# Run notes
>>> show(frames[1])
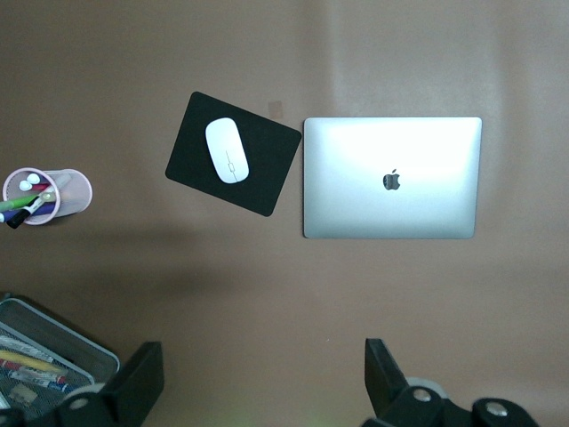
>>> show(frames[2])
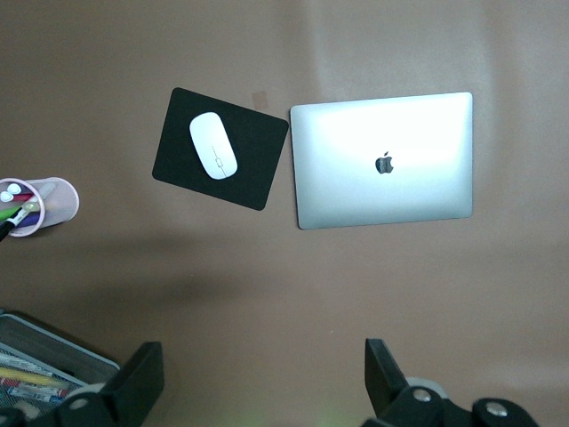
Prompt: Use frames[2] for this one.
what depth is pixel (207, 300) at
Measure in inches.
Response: About 25.2 in

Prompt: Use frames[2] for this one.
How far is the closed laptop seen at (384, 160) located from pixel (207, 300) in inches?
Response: About 16.0 in

